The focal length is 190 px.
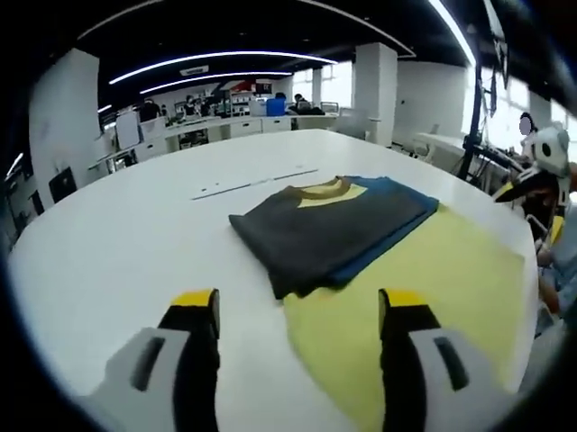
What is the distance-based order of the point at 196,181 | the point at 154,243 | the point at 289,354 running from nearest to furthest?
the point at 289,354, the point at 154,243, the point at 196,181

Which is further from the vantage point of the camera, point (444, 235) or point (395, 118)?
point (395, 118)

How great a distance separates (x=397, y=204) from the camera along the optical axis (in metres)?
0.304

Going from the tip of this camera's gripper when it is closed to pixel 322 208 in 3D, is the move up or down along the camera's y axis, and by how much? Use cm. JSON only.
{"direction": "up", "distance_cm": 5.8}

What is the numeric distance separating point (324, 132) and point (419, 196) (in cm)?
73.1

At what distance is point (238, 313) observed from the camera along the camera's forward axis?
156 mm

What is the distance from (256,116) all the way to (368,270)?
107.53 inches

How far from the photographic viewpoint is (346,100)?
4.440m

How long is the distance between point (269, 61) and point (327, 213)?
643.9cm

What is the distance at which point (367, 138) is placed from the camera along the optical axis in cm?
238.0

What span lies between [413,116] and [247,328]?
5018 millimetres

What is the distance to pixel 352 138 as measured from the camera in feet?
2.688

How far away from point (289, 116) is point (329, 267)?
2.441 m

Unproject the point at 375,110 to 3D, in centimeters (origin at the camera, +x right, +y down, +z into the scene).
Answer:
(167.4, -220.0, 339.9)

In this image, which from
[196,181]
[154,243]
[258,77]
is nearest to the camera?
[154,243]

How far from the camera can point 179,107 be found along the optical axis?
14.125 feet

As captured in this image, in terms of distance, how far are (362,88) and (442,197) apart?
428.2cm

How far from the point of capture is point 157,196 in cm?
36.2

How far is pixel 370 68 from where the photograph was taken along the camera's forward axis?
118.84 inches

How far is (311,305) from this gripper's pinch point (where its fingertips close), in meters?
0.053

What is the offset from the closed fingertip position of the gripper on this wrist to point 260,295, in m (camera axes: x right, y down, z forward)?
(-0.034, 0.032, 0.050)

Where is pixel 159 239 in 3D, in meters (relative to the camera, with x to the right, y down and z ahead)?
(-0.217, 0.042, 0.240)

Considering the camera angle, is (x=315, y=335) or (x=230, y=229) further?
(x=230, y=229)

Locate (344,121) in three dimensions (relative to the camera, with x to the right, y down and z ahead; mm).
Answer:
(713, -1364, 2559)

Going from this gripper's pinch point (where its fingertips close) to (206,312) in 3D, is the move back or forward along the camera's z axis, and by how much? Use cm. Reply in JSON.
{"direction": "back", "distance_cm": 4.9}

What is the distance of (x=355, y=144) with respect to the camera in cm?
70.8
